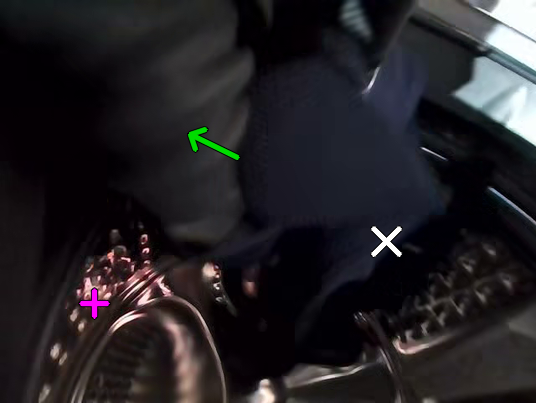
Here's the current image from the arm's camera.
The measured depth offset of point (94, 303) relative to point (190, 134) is 3.9 cm.
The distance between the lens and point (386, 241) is 10.0 cm.
